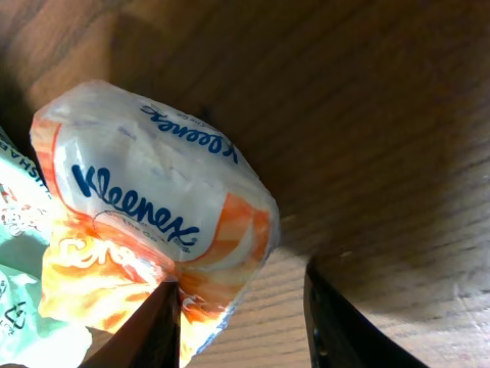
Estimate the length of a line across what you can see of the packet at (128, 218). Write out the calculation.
Real size ≈ 5.2 cm
Edges: (51, 190), (260, 266)
Size in pixels = sqrt((260 - 51)^2 + (266 - 190)^2) = 222 px
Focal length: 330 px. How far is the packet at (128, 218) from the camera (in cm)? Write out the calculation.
Distance from the camera = focal length * real size / size in pixels = 330 * 5.2 / 222 = 7.7 cm
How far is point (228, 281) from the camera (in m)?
0.077
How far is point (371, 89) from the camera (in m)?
0.068
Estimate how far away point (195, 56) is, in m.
0.080
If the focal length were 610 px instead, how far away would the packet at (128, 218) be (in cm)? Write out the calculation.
Distance from the camera = focal length * real size / size in pixels = 610 * 5.2 / 222 = 14.3 cm
